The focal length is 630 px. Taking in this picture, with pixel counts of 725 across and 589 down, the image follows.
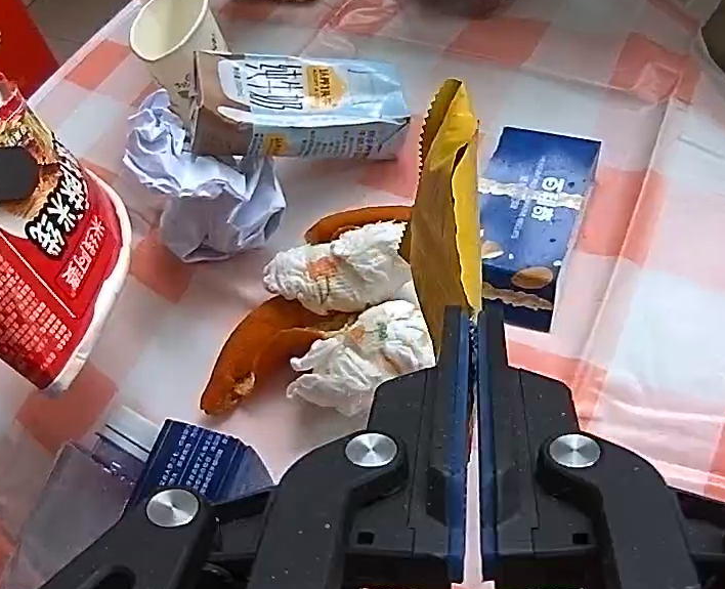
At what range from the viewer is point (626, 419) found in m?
0.253

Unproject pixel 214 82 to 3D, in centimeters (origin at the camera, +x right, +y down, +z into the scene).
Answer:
(-8.0, -10.6, 31.0)

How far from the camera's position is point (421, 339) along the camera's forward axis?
0.268m

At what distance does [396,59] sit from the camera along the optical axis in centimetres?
40.2

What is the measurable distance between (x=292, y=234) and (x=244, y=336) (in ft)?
0.243

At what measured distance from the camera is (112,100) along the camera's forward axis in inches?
18.53

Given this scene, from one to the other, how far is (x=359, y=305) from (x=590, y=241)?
11.8cm

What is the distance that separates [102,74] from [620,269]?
446mm

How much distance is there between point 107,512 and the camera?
0.249m

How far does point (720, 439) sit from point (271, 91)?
0.283 metres

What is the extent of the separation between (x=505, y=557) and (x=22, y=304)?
0.190 meters

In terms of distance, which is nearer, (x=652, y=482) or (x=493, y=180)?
(x=652, y=482)

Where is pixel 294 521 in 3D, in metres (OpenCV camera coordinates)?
(-0.009, 0.027, 0.072)

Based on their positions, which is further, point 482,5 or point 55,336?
point 482,5

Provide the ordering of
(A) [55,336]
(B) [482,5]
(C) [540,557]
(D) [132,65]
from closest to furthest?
(C) [540,557]
(A) [55,336]
(B) [482,5]
(D) [132,65]

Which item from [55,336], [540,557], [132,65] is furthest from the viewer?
[132,65]

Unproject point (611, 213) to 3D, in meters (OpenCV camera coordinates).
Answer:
(0.127, -0.039, 0.303)

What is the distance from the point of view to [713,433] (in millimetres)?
237

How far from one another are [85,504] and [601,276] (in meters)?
0.263

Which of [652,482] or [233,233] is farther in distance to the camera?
[233,233]

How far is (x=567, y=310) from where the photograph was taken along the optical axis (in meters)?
0.286

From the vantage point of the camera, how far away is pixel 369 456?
83mm

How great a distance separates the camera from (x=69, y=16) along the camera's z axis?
3.835ft
